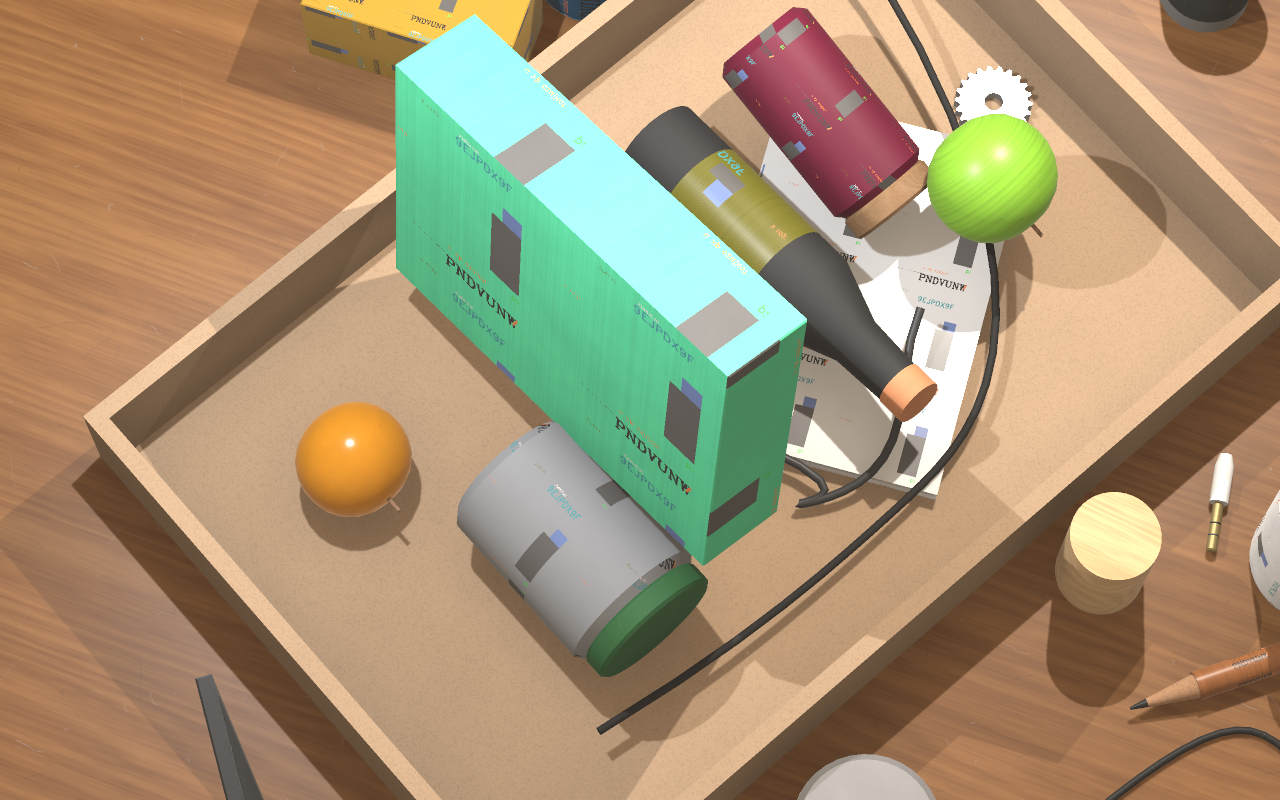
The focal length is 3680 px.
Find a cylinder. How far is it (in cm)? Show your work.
Location: (1107, 552)
Edge pixels: (1067, 533), (1148, 573)
Apparent span = √((1148 - 1067)² + (573 - 533)²) = 90 px
Real span ≈ 5.1 cm
Distance from the camera = focal length · real span / apparent span = 3680 · 5.1 / 90 = 208.5 cm
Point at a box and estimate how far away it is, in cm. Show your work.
Location: (594, 289)
Edge pixels: (396, 94), (782, 469)
Apparent span = √((782 - 396)² + (469 - 94)²) = 538 px
Real span ≈ 29.6 cm
Distance from the camera = focal length · real span / apparent span = 3680 · 29.6 / 538 = 202.5 cm
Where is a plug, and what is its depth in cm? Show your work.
Location: (1219, 497)
Edge pixels: (1210, 551), (1226, 453)
Apparent span = √((1226 - 1210)² + (551 - 453)²) = 99 px
Real span ≈ 6.0 cm
Distance from the camera = focal length · real span / apparent span = 3680 · 6.0 / 99 = 223.0 cm
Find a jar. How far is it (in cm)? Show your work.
Location: (827, 121)
Edge pixels: (758, 35), (898, 210)
Apparent span = √((898 - 758)² + (210 - 35)²) = 224 px
Real span ≈ 13.1 cm
Distance from the camera = focal length · real span / apparent span = 3680 · 13.1 / 224 = 215.2 cm
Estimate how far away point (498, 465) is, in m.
2.077
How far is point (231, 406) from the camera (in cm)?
217.9
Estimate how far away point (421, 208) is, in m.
2.081
